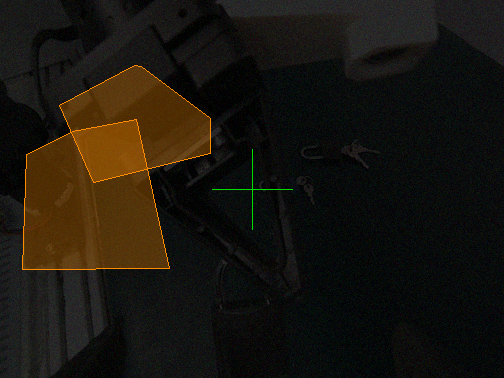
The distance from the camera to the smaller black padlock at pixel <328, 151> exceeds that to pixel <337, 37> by 0.297 m.
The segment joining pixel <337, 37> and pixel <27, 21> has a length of 0.647 m.
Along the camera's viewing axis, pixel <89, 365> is 0.076 m out.
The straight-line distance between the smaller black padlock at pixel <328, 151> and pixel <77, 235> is 0.364 m.
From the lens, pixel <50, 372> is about 0.310 m away.
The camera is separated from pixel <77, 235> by 0.380 m.
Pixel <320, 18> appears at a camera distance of 0.105 m.
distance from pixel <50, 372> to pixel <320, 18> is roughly 0.397 m
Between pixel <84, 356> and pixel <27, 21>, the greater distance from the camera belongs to pixel <27, 21>.
